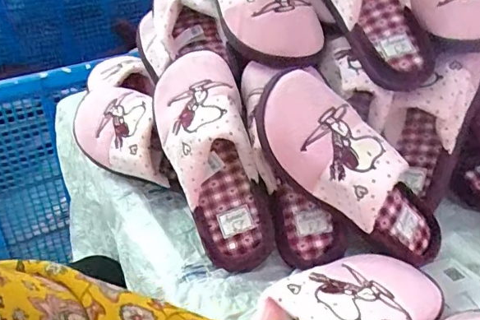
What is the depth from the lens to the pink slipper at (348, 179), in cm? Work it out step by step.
Edge pixels: (265, 87), (435, 257)
Real size across the line of sight ≈ 23.9 cm
Size in the image = √((435 - 265)² + (257 - 87)²) = 240 px
Focal length ≈ 480 px
Distance from the camera = focal length × real size / size in the image = 480 × 23.9 / 240 = 47.8 cm
